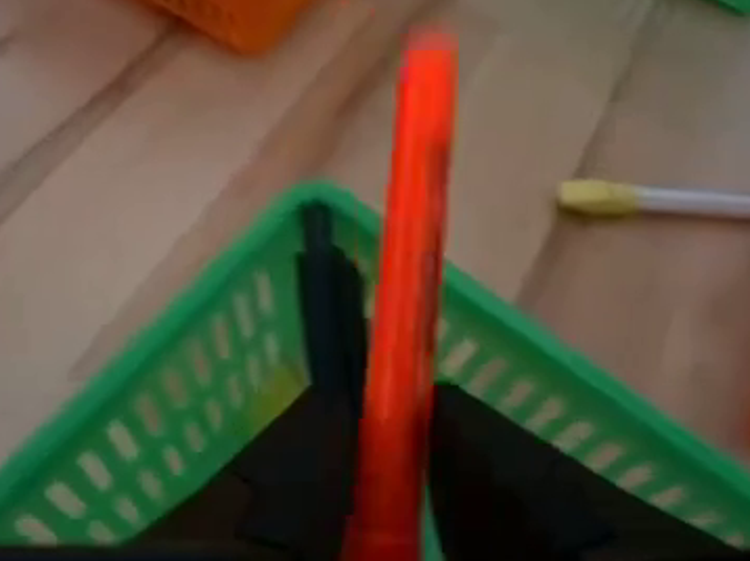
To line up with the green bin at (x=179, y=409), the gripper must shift left.
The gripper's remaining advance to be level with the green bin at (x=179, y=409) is 0.029 m.
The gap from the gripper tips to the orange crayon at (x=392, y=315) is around 0.025 m.
